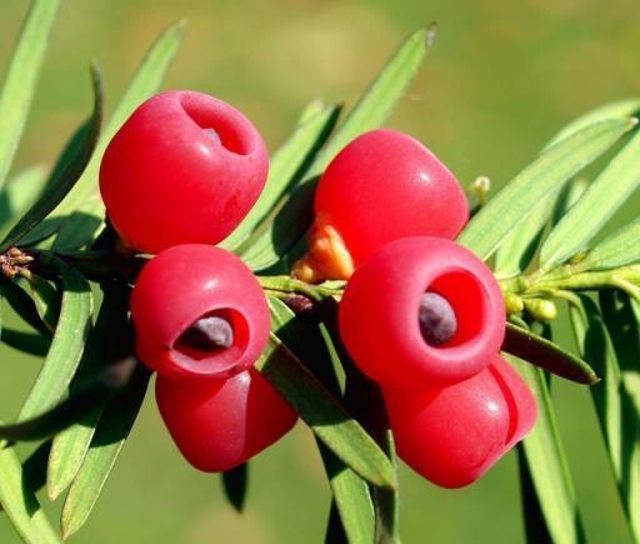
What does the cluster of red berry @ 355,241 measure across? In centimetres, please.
3 centimetres

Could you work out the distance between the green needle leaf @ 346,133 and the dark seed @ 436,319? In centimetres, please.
3 centimetres

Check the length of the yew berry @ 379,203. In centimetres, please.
1 centimetre

